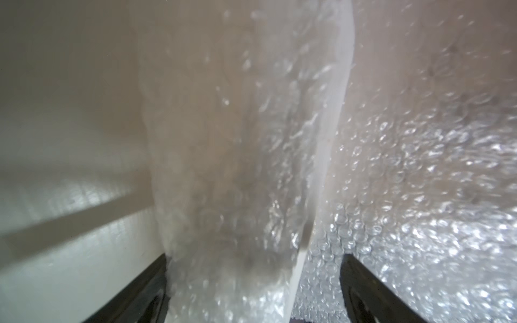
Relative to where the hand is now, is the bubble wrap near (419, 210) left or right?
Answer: Right.
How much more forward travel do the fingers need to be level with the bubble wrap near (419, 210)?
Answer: Approximately 0.6 inches.
